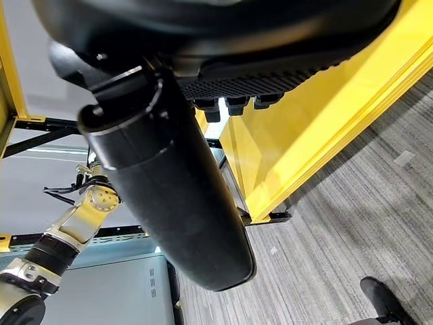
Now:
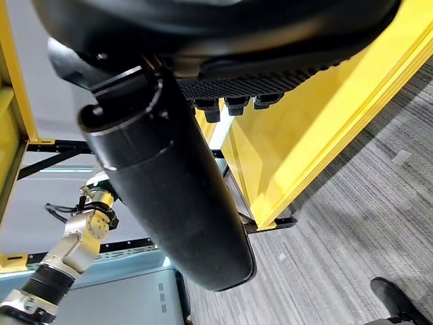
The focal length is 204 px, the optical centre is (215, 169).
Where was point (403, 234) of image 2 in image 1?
[398, 236]
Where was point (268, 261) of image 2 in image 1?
[259, 253]
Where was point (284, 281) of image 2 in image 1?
[274, 274]
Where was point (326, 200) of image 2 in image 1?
[323, 197]
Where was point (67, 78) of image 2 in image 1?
on the gripper
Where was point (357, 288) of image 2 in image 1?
[347, 285]
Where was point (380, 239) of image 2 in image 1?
[374, 239]
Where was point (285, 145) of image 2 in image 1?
[287, 138]
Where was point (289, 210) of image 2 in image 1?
[285, 205]
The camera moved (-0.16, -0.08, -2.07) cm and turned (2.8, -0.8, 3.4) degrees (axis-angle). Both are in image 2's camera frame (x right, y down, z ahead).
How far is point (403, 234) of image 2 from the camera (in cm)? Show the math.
In image 1: (398, 236)
Lens distortion: small
Corrected for the turn = (398, 236) rotated by (-2.8, 0.8, -3.4) degrees = (410, 237)
Disparity in x = 410 - 403 = 7 px, too small to triangulate
Depth ≈ 55.0 cm
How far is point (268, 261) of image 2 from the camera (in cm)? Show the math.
In image 1: (259, 253)
Lens distortion: small
Corrected for the turn = (259, 253) rotated by (-2.8, 0.8, -3.4) degrees = (268, 262)
Disparity in y = 262 - 261 = 1 px, too small to triangulate
Depth ≈ 100.6 cm
